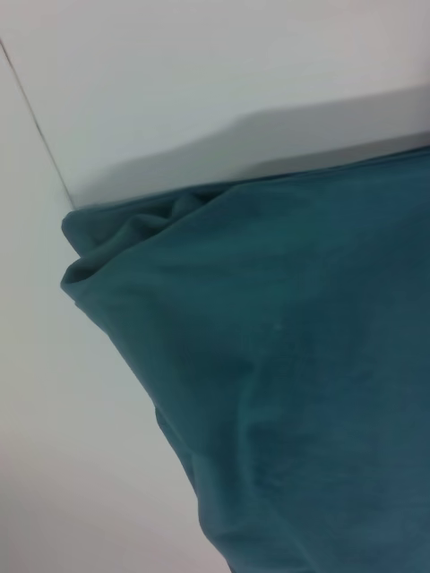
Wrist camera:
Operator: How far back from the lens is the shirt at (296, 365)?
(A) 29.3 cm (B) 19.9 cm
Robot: A
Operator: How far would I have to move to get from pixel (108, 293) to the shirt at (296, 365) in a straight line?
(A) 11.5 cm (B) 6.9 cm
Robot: A
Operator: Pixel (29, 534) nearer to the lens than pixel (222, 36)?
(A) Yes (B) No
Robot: B
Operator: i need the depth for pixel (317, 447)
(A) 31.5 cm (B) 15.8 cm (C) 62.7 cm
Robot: A
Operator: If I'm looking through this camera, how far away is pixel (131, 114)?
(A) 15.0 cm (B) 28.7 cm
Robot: B
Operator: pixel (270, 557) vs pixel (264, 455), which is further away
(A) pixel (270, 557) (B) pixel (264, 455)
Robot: A
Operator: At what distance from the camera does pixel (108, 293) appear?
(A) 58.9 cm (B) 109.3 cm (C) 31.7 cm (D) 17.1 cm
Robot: C
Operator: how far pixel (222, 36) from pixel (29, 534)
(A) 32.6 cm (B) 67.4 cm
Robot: B
